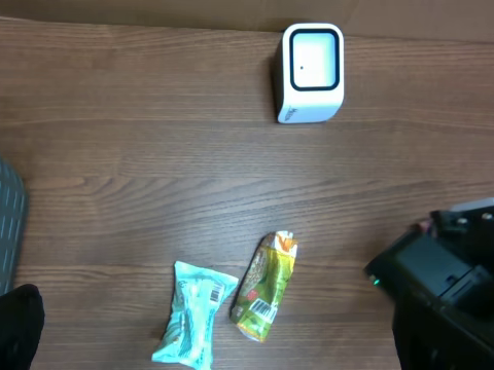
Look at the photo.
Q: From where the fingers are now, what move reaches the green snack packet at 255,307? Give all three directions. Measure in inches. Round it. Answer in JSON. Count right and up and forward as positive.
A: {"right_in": 2, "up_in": -9, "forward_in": 9}
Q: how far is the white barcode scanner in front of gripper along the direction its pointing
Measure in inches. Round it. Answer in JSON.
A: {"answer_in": 17}
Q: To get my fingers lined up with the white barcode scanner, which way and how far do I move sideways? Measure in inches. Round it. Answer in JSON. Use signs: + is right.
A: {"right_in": 5}
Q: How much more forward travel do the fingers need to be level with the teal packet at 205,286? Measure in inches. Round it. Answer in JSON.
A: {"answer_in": 10}
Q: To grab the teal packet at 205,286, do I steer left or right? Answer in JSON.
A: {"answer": "left"}
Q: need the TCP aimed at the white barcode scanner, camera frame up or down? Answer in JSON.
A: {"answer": "up"}
